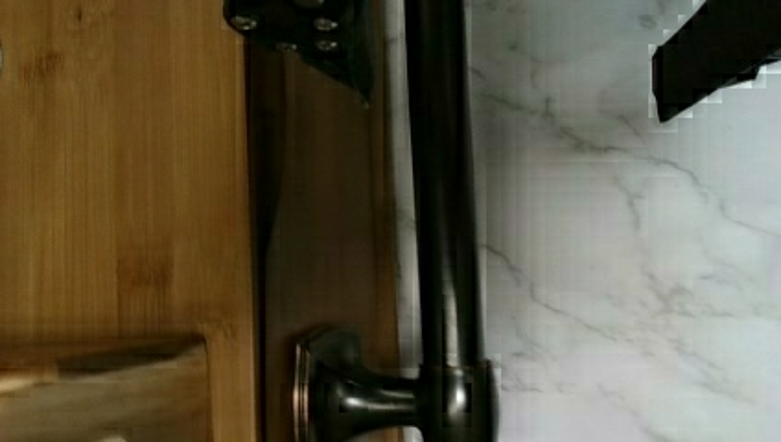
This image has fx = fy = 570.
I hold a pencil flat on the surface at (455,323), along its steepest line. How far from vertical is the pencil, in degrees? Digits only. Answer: 73
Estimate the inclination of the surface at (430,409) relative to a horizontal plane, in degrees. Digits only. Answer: 9
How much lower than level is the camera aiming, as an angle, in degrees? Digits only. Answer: 69
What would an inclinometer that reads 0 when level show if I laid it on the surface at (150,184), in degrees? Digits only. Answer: 1
